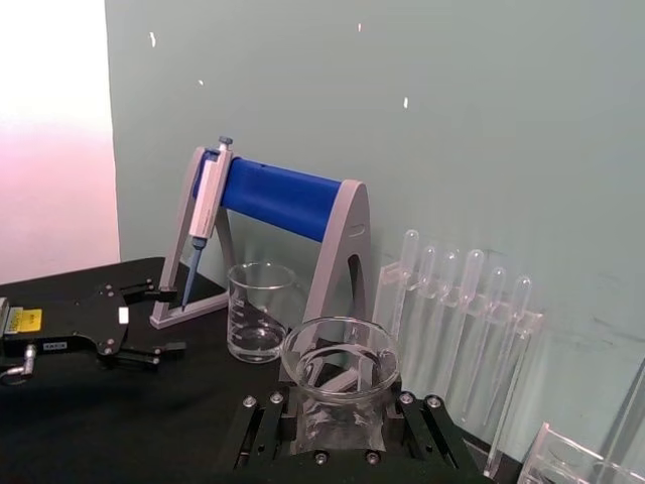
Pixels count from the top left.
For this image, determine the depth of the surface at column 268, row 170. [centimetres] It's 48.7cm away.
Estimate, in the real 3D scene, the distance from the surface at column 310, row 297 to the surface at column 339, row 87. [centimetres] roughly 27.2cm
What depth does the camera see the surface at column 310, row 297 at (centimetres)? Close to 42.2cm.
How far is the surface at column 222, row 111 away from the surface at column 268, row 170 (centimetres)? The distance is about 25.5cm.
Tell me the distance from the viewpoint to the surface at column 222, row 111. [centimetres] It's about 67.6cm away.
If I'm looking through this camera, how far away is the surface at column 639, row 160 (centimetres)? It's roughly 31.8cm from the lens.
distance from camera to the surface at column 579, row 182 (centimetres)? Its depth is about 34.7cm.
